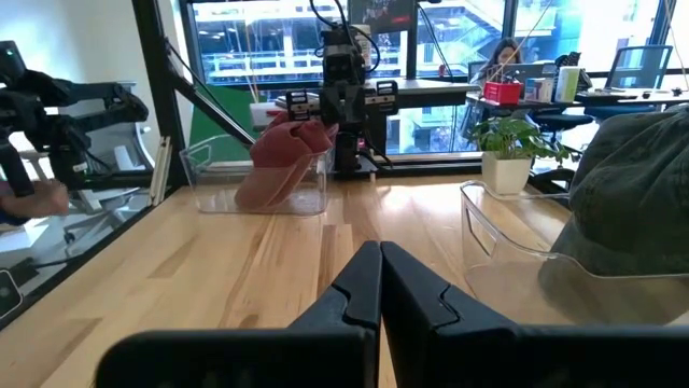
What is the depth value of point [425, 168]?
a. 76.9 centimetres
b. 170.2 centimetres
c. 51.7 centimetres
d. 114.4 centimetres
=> a
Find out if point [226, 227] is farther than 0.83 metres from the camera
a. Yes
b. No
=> b
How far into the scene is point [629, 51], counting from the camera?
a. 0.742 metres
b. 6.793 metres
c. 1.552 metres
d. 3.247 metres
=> d
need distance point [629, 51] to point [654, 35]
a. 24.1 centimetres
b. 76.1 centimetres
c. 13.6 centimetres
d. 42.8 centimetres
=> a
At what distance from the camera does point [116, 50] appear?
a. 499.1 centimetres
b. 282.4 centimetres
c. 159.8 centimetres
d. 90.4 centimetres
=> b
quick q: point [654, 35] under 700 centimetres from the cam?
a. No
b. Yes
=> b
